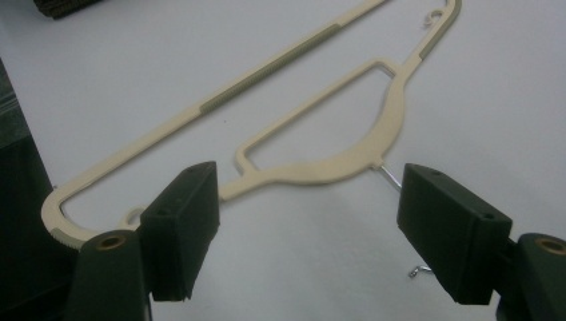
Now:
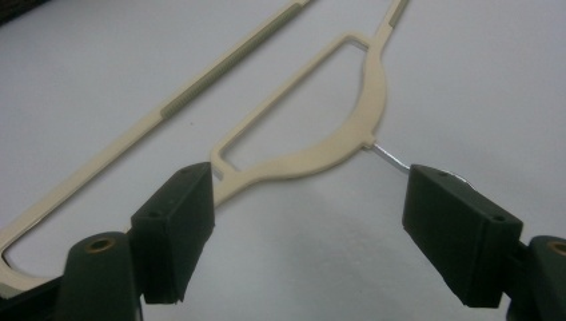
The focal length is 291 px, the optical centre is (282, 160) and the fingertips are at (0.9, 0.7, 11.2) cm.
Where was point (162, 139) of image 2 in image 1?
[197, 132]
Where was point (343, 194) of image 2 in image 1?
[345, 206]
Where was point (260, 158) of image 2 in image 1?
[279, 162]
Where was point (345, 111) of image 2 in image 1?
[361, 132]
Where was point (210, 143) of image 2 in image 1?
[238, 141]
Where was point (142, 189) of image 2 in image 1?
[173, 172]
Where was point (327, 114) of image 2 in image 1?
[345, 131]
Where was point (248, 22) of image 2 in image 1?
[290, 35]
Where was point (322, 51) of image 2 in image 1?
[351, 72]
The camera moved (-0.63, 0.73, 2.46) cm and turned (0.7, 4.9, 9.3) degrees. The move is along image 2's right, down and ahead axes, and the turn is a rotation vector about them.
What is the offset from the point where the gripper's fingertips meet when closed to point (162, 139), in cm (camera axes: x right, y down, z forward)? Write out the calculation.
Same point in image 1: (197, 132)
Lens distortion: small
Corrected for the turn = (197, 132) rotated by (-0.7, -4.9, -9.3) degrees = (166, 151)
Shift in y = 151 − 139 = 12 px
Pixels from centre = 151 − 160 = -9 px
Depth = (focal length × move down − pixels from centre × move ahead) / shift = (291 × 0.73 − (-9) × 2.46) / 12 = (212.43 − (-22.14)) / 12 = 234.57 / 12 = 19.5 cm
Right of the camera = (x − centre x) × depth / focal length = (162 − 282) × 19.5 / 291 = -8.0 cm
Down from the camera = (y − centre y) × depth / focal length = (139 − 160) × 19.5 / 291 = -1.4 cm
From the fingertips = (right, down, depth) − fingertips = (-8.0, -1.4, 19.5) − (0.9, 0.7, 11.2) = (-8.9, -2.1, 8.3) cm
Would the fingertips close on that exact spot? no
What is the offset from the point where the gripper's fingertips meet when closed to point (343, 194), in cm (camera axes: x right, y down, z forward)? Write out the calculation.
Same point in image 1: (345, 206)
Lens distortion: small
Corrected for the turn = (345, 206) rotated by (-0.7, -4.9, -9.3) degrees = (326, 200)
Shift in x = 326 − 343 = -17 px
Pixels from centre = 326 − 282 = 44 px
Depth = (focal length × move right − pixels from centre × move ahead) / shift = (291 × (-0.63) − 44 × 2.46) / (-17) = (-183.33 − 108.24) / (-17) = -291.57 / (-17) = 17.2 cm
Right of the camera = (x − centre x) × depth / focal length = (343 − 282) × 17.2 / 291 = 3.6 cm
Down from the camera = (y − centre y) × depth / focal length = (194 − 160) × 17.2 / 291 = 2.0 cm
From the fingertips = (right, down, depth) − fingertips = (3.6, 2.0, 17.2) − (0.9, 0.7, 11.2) = (2.7, 1.3, 6.0) cm
Would the fingertips close on that exact spot? no
